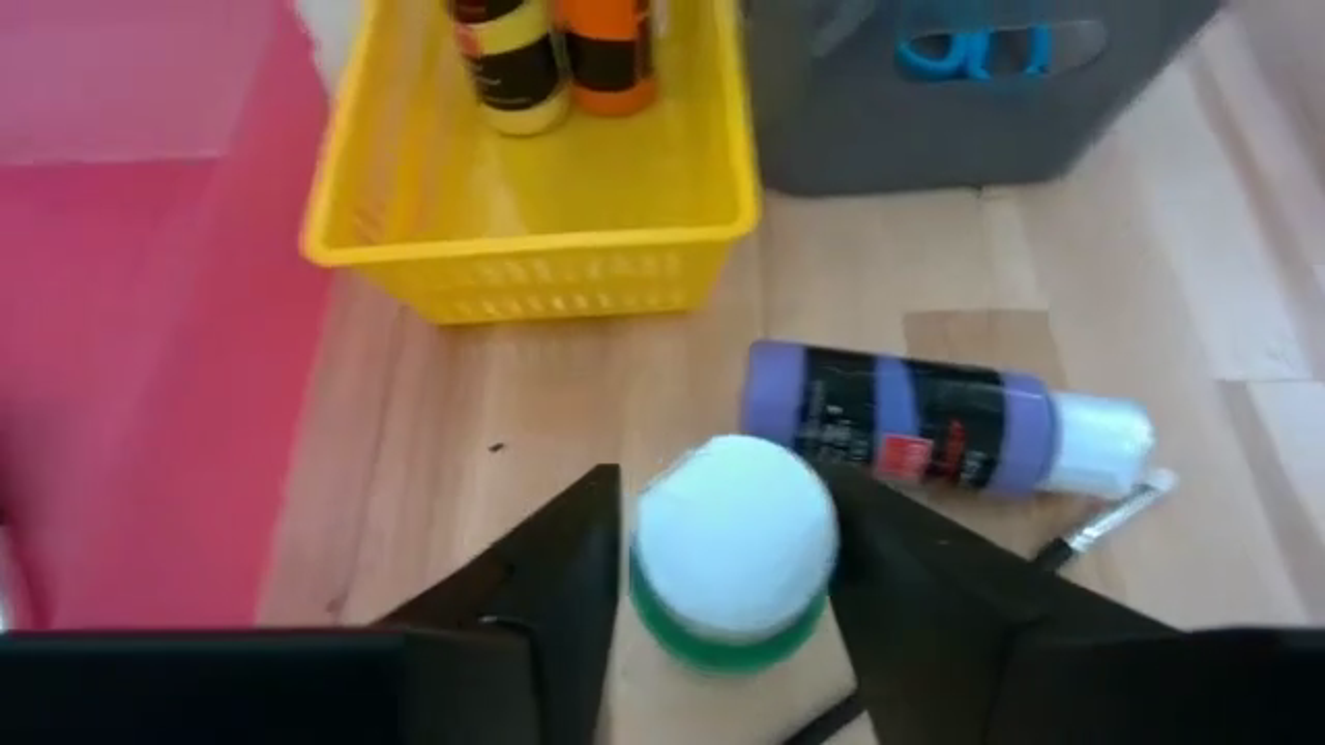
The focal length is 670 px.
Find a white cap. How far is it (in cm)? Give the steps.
Pixel: (1106, 431)
Opposite edges: (1093, 494), (1106, 398)
Size in pixels = √((1106 − 1093)² + (494 − 398)²) = 97 px
Real size ≈ 2.5 cm
Distance from the camera = focal length × real size ÷ size in pixels = 670 × 2.5 ÷ 97 = 17.3 cm
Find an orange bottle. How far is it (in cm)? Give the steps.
Pixel: (617, 96)
Opposite edges: (570, 60), (651, 52)
Size in pixels = √((651 − 570)² + (60 − 52)²) = 81 px
Real size ≈ 2.8 cm
Distance from the camera = focal length × real size ÷ size in pixels = 670 × 2.8 ÷ 81 = 23.2 cm
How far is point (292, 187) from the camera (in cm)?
19.8
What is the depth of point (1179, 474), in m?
0.189
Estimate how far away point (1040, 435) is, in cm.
16.4
